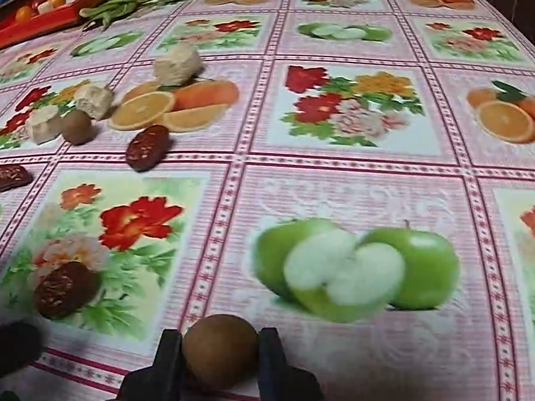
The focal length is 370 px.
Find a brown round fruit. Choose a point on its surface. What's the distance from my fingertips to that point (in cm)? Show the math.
Where the fingertips would meet: at (219, 351), depth ≈ 12.9 cm
Brown round fruit: at (219, 347), depth ≈ 10.6 cm
Ahead = object depth - fingertip depth = 10.6 - 12.9 = -2.3 cm
Right of the fingertips ≈ 0.0 cm
Down from the fingertips ≈ -0.8 cm
Straight-line distance = √(ahead² + right² + down²) = √((-2.3)² + 0.0² + (-0.8)²) = 2.4 cm
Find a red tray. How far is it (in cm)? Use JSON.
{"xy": [8, 32], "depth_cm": 42.0}
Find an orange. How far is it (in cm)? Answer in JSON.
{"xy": [145, 108], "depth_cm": 23.6}
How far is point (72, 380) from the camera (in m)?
0.129
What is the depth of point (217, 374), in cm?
10.6
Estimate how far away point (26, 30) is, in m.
0.416
